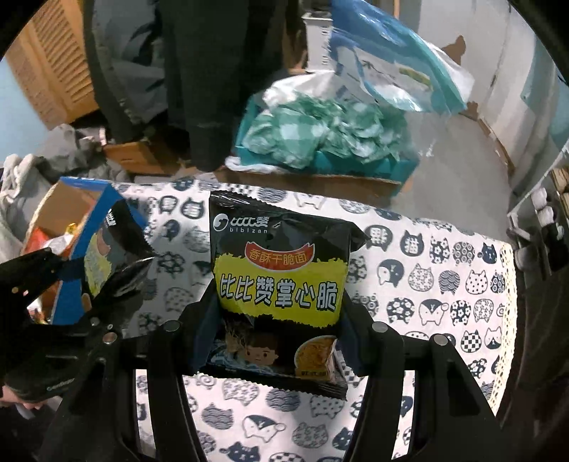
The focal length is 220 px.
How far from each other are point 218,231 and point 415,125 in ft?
1.057

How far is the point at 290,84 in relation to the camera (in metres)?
0.389

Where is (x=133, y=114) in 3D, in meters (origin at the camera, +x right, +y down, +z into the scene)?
(-0.384, -0.314, 0.444)

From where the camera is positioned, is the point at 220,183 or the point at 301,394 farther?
the point at 220,183

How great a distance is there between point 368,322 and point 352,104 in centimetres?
35.4

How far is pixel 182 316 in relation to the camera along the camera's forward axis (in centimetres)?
8.2

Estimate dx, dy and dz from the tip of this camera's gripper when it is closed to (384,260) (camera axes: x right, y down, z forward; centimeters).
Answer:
(13.6, 0.2, 11.9)

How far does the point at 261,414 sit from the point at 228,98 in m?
0.464

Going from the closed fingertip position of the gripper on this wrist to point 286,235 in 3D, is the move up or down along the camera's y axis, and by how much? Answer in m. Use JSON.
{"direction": "up", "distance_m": 0.034}

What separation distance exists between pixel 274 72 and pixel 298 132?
246mm

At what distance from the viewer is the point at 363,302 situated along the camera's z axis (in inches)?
9.53

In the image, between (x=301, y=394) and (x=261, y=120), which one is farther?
(x=261, y=120)

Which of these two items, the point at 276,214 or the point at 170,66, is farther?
the point at 170,66

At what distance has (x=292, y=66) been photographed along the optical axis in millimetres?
496

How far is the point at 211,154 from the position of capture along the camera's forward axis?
389 millimetres

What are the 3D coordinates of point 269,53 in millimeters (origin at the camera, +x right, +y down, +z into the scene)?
(-12, -373, 351)

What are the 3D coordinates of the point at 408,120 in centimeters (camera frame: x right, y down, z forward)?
(20.3, -16.8, 26.0)

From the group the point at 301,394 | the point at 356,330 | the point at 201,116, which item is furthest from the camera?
the point at 201,116

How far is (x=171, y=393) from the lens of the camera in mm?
44

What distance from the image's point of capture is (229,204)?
0.378 ft

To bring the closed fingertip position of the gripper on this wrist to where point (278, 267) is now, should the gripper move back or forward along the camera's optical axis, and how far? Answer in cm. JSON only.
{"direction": "back", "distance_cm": 3.3}

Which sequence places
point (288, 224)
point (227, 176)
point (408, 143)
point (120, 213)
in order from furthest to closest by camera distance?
point (227, 176) > point (408, 143) > point (120, 213) > point (288, 224)

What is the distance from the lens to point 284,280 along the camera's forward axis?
9.4 cm

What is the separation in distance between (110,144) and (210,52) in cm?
82.5

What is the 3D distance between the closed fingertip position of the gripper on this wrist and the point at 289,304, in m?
0.039

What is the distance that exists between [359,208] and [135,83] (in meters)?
0.567

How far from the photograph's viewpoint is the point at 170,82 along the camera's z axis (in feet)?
1.283
